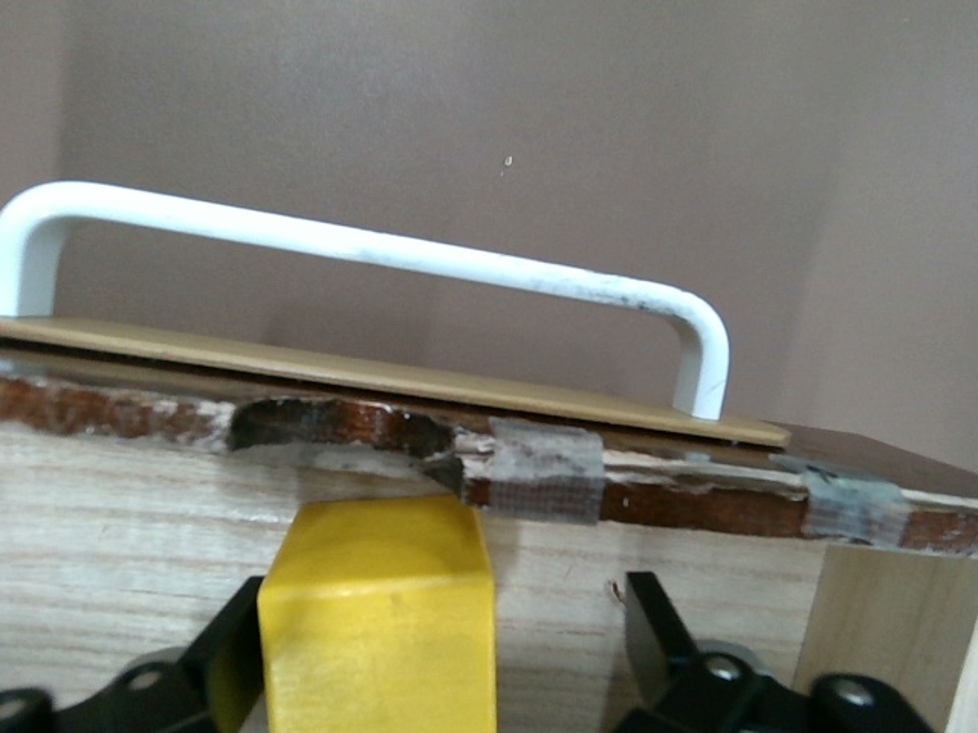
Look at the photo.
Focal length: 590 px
The white handle is placed, relative to the yellow block at [378, 599], to the left in this shot.
Along the image's vertical axis, the yellow block at [378, 599] is displaced from the white handle in this direction: down.
